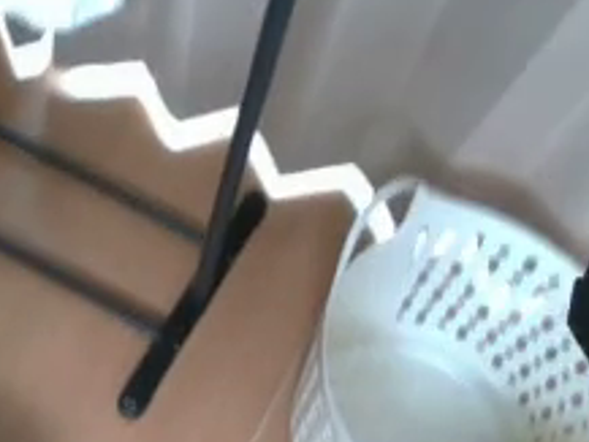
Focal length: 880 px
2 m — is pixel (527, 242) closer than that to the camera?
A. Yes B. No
A
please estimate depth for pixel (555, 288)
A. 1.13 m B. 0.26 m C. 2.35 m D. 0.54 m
A
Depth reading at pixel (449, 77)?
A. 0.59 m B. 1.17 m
B
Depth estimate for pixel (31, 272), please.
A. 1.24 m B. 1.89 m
A
